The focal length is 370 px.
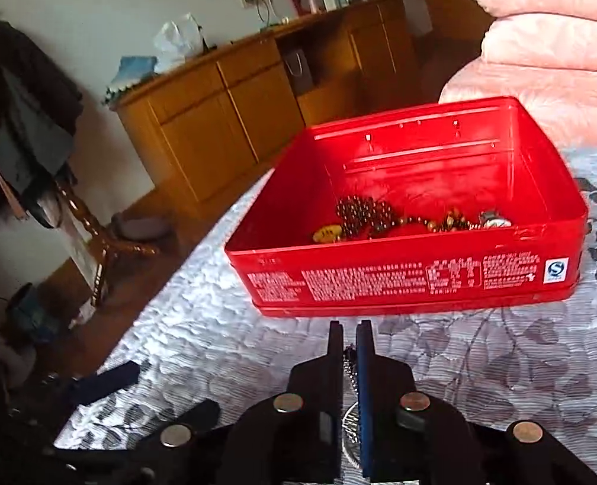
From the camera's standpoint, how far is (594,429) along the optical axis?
0.125 m

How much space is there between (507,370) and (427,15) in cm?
433.3

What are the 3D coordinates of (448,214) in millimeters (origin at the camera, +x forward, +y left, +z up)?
(287, -125, 23)

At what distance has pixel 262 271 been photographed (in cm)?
25.7

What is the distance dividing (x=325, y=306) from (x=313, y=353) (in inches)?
1.41

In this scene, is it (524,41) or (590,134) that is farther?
(524,41)

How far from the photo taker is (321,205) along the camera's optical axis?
1.332 feet

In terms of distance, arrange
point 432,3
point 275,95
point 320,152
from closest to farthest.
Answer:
1. point 320,152
2. point 275,95
3. point 432,3

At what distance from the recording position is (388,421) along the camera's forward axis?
77mm

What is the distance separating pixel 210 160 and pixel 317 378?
1.660 metres

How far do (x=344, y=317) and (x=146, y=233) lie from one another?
1.553 metres

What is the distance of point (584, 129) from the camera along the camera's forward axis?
51.3 cm

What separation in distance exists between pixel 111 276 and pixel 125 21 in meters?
1.354

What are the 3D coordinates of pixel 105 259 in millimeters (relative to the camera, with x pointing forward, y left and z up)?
(1493, 886, -76)

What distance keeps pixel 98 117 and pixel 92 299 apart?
91.9 centimetres

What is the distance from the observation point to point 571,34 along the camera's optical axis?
22.13 inches

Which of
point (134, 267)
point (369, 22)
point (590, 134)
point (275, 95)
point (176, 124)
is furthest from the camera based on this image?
point (369, 22)

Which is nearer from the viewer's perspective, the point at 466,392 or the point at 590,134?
the point at 466,392

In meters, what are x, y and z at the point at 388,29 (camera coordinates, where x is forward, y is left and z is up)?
(2.307, -0.618, 1.579)

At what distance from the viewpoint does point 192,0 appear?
1.776 m

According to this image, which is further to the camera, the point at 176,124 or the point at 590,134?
the point at 176,124

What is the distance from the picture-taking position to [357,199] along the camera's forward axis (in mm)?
353

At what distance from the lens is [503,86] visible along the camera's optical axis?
2.178 feet
